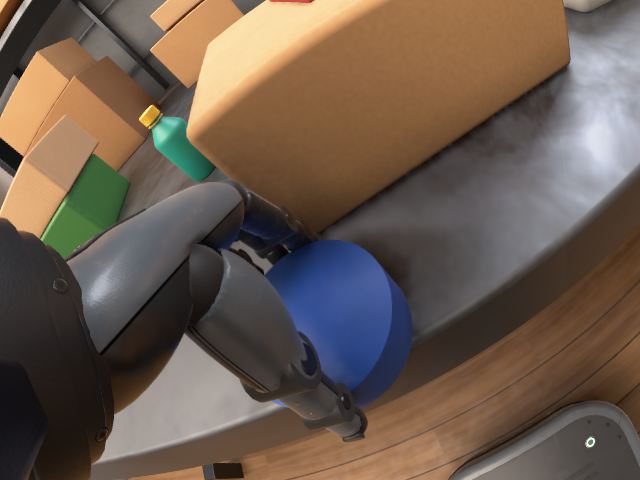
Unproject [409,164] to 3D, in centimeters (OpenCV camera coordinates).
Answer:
(6.6, -5.5, 22.1)

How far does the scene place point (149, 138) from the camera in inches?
36.42

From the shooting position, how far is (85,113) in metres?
0.797

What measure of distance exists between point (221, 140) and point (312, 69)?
65 millimetres

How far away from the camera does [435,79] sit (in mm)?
177

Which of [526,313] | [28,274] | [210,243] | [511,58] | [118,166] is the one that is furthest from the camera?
[118,166]

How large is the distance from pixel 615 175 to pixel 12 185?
893mm

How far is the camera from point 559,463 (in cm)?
33.4

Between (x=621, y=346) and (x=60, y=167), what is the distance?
55.03 inches

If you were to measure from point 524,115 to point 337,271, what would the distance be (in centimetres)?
19.1

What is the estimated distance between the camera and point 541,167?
0.560ft

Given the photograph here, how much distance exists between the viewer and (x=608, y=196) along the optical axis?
0.441 ft

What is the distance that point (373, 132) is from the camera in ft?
0.637

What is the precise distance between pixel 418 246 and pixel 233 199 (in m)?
0.127

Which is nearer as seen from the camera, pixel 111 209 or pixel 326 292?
pixel 326 292

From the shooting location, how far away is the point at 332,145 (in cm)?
19.3

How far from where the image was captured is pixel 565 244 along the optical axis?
145 mm

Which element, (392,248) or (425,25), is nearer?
(425,25)

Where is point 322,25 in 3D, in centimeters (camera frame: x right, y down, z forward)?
(0.1, -11.5, 14.3)

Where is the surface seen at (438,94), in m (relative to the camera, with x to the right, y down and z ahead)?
(0.079, -0.097, 0.185)

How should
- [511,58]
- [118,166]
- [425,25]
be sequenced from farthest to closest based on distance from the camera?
1. [118,166]
2. [511,58]
3. [425,25]

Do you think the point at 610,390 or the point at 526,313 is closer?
the point at 526,313

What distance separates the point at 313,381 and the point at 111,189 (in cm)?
76.3
